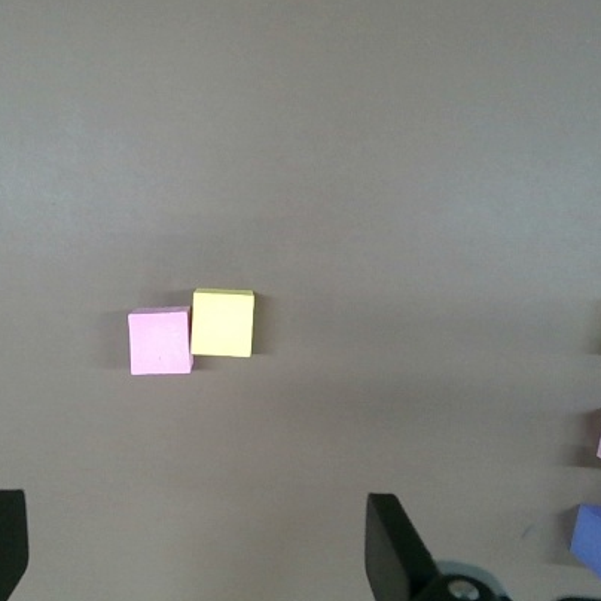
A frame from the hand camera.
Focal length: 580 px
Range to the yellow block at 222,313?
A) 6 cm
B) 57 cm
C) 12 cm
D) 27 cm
B) 57 cm
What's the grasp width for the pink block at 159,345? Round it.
6 cm
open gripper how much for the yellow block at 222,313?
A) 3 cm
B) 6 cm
B) 6 cm
